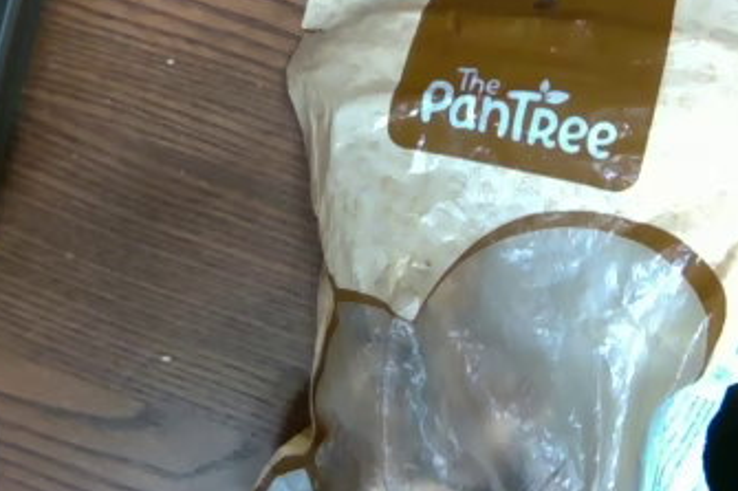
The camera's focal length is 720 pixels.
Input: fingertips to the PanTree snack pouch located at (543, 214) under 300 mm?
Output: yep
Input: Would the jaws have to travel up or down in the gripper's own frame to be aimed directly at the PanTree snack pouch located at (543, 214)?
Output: down
